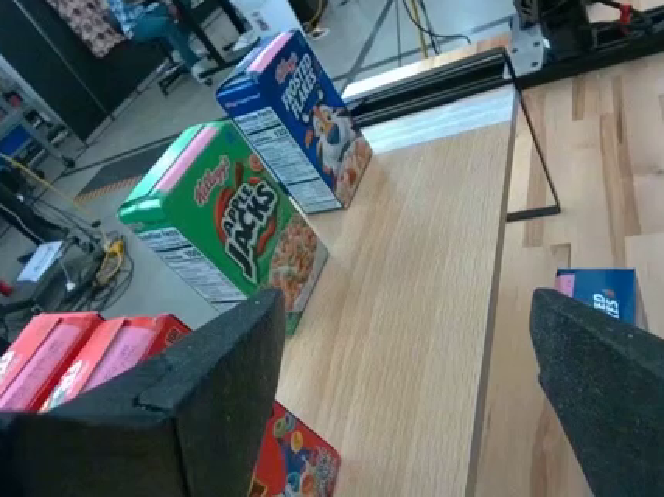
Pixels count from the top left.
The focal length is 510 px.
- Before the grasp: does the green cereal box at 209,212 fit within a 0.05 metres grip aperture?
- no
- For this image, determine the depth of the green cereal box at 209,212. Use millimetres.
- 275 millimetres
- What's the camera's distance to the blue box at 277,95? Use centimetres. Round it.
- 34 centimetres
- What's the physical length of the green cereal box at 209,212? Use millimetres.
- 126 millimetres
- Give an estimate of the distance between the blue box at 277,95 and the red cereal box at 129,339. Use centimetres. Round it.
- 20 centimetres
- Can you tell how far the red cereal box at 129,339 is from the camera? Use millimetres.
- 182 millimetres
